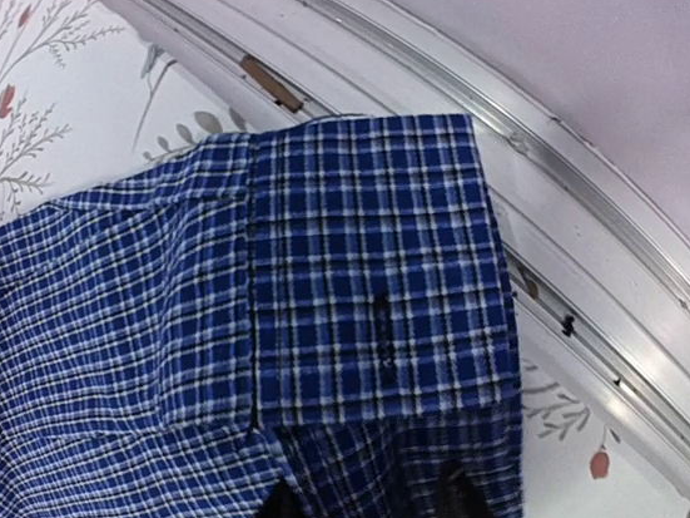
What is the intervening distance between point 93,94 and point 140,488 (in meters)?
0.128

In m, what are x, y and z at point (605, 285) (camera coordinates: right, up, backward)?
(0.060, -0.006, -0.086)

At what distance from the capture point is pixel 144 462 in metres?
0.108

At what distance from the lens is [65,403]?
117 mm

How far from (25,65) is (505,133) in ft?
0.611

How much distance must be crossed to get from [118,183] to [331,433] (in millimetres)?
95

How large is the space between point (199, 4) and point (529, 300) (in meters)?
0.126

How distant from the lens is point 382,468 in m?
0.079

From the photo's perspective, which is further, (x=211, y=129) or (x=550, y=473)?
(x=211, y=129)

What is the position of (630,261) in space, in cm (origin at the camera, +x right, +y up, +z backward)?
(6.7, -0.1, -8.4)

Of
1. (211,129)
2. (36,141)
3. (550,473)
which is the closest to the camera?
(550,473)

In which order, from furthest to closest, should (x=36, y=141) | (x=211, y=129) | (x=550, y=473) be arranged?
(x=36, y=141), (x=211, y=129), (x=550, y=473)

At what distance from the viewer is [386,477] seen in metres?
0.079

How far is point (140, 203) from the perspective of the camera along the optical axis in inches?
4.47

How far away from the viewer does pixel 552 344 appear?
0.089 meters

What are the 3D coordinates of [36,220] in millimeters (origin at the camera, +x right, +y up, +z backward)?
(-109, 14, -124)

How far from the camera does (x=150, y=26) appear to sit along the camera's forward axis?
0.381 feet

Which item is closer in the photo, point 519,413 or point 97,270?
point 519,413

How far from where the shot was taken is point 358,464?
0.246 ft

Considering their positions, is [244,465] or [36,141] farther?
[36,141]

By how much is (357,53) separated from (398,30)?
12mm

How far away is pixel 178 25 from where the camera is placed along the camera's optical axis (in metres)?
0.113

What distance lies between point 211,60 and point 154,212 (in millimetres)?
46
